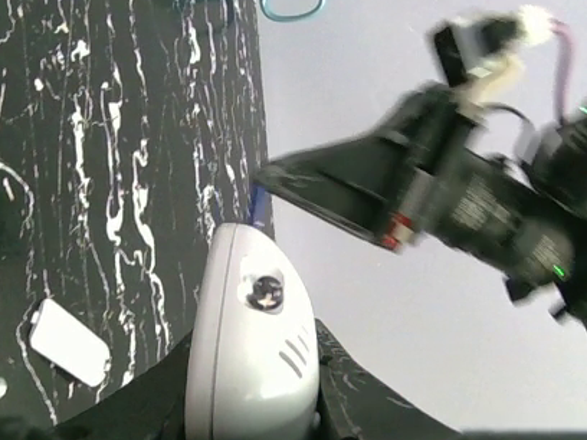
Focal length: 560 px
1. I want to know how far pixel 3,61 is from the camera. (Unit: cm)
26.9cm.
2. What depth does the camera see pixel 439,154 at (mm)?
336mm.
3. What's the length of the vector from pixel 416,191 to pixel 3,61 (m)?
0.229m.
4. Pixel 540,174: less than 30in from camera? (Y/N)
Y.
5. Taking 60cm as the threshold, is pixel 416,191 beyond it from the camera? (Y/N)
N.
